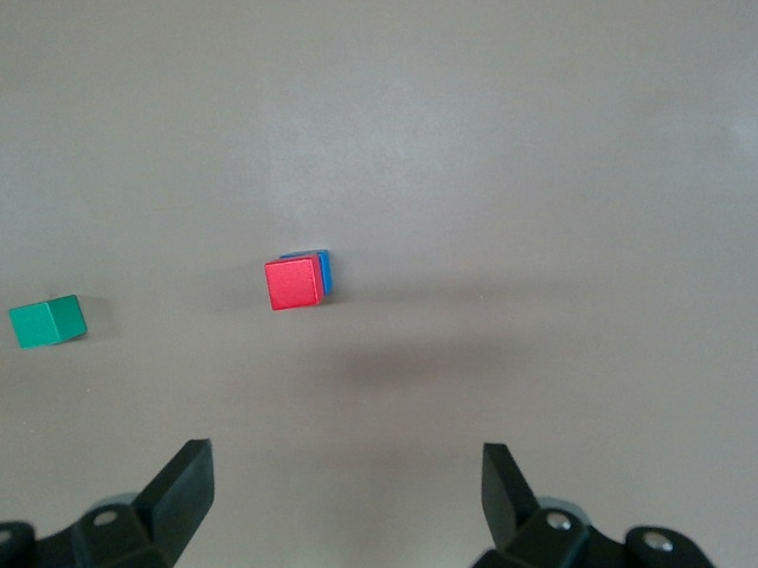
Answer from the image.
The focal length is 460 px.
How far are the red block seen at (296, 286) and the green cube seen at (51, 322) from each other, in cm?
Roughly 31.0cm
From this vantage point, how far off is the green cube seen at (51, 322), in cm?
Roughly 53.0cm
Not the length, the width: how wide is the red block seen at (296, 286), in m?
Roughly 0.053m
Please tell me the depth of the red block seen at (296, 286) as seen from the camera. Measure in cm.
Roughly 46.3cm
